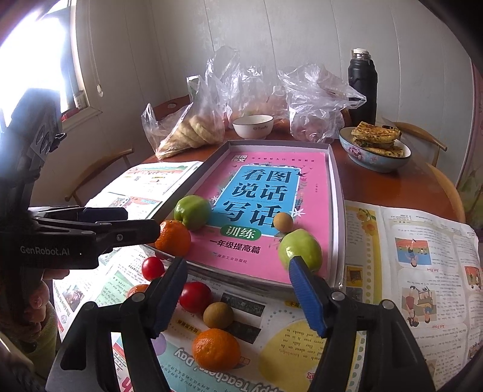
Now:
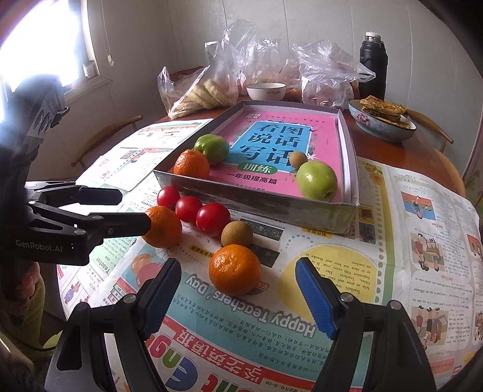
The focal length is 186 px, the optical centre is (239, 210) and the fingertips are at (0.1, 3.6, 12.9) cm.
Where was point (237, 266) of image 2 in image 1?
[216, 355]
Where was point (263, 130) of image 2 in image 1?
[249, 178]
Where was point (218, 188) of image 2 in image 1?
[199, 268]
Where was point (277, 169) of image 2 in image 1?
[261, 232]
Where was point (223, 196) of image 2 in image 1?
[204, 273]
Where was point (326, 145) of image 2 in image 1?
[315, 194]
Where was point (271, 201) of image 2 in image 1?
[250, 284]
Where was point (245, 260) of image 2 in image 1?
[223, 350]
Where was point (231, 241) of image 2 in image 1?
[212, 325]
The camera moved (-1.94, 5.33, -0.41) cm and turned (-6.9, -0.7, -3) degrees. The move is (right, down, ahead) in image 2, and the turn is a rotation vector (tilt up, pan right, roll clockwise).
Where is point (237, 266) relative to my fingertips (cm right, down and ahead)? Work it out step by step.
Same point in image 1: (216, 355)
Lens distortion: too large to triangulate
Depth by eye ≈ 12.1 cm
Right of the camera = (x - centre x) × depth / focal length = (237 - 239) × 12.1 / 186 = -0.1 cm
Down from the camera = (y - centre y) × depth / focal length = (266 - 210) × 12.1 / 186 = 3.6 cm
Offset = (right, down, depth) - fingertips = (-0.1, 3.6, 12.1) - (0.1, 3.6, 12.9) = (-0.2, 0.0, -0.8) cm
Would closing now pinch that exact spot? yes
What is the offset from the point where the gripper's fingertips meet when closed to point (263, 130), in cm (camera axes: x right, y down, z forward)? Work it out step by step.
Same point in image 1: (249, 178)
Lens distortion: too large to triangulate
Depth by eye ≈ 31.2 cm
Right of the camera ≈ 4.4 cm
Down from the camera ≈ -14.6 cm
Offset = (right, down, depth) - fingertips = (4.4, -14.6, 31.2) - (0.1, 3.6, 12.9) = (4.3, -18.2, 18.3) cm
Would closing now pinch that exact spot? no
